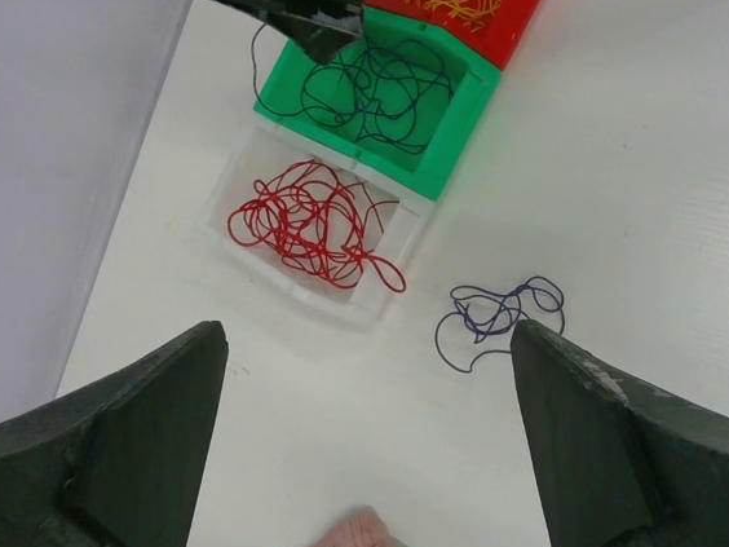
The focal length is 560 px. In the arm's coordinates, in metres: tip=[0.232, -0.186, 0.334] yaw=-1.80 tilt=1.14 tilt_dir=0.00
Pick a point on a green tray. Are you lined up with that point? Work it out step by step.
Green tray: at (420, 171)
Going straight down, the gripper lands at: (562, 354)
Error right in the picture: about -0.092 m
Error up in the picture: about 0.149 m
Picture right, in the arm's axes = (cos(yaw), sin(yaw)) = (cos(-1.80), sin(-1.80)) = (-0.227, -0.974)
Picture up, in the arm's axes = (-sin(yaw), cos(yaw)) = (0.974, -0.227)
Move = error right * picture right + error up * picture up = -0.092 * (-0.227, -0.974) + 0.149 * (0.974, -0.227) = (0.166, 0.056) m
Goal = tip + move = (0.232, -0.186) + (0.166, 0.056) = (0.398, -0.130) m
Distance to move = sqrt(0.166^2 + 0.056^2) = 0.175 m
Lined up (within 0.02 m)? 0.175 >= 0.02, so no
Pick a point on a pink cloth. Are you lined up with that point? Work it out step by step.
Pink cloth: at (363, 534)
Going straight down, the gripper lands at: (562, 354)
Error right in the picture: about -0.163 m
Error up in the picture: about -0.143 m
Picture right, in the arm's axes = (cos(yaw), sin(yaw)) = (cos(-1.80), sin(-1.80)) = (-0.227, -0.974)
Picture up, in the arm's axes = (-sin(yaw), cos(yaw)) = (0.974, -0.227)
Move = error right * picture right + error up * picture up = -0.163 * (-0.227, -0.974) + (-0.143) * (0.974, -0.227) = (-0.102, 0.191) m
Goal = tip + move = (0.232, -0.186) + (-0.102, 0.191) = (0.130, 0.005) m
Distance to move = sqrt((-0.102)^2 + 0.191^2) = 0.217 m
Lined up (within 0.02 m)? 0.217 >= 0.02, so no
